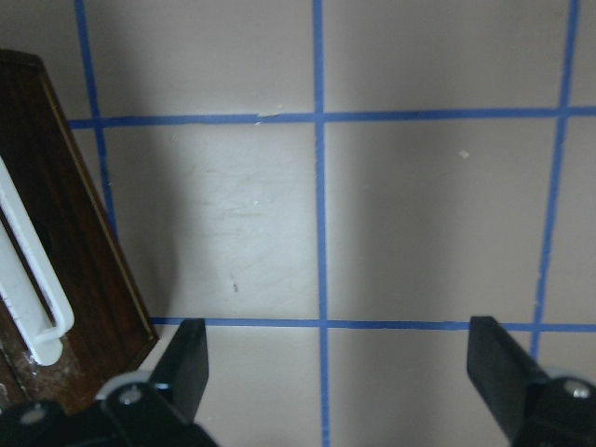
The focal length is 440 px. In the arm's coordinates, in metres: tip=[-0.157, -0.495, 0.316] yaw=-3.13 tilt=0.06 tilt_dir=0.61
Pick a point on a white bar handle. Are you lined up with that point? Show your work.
White bar handle: pixel (40, 335)
Spot straight below the gripper: (338, 189)
Offset right in the picture ≈ -0.231 m
Offset up in the picture ≈ -0.087 m
Picture right, in the arm's axes = (cos(yaw), sin(yaw)) = (cos(-3.13), sin(-3.13)) = (-1.000, -0.012)
Picture up, in the arm's axes = (-sin(yaw), cos(yaw)) = (0.012, -1.000)
Move = offset right × picture right + offset up × picture up = -0.231 × (-1.000, -0.012) + (-0.087) × (0.012, -1.000) = (0.230, 0.090) m
New position = tip + move = (-0.157, -0.495) + (0.230, 0.090) = (0.073, -0.405) m
Length of the move = √(0.230² + 0.090²) = 0.247 m
Lined up (within 0.02 m)? 0.247 ≥ 0.02, so no
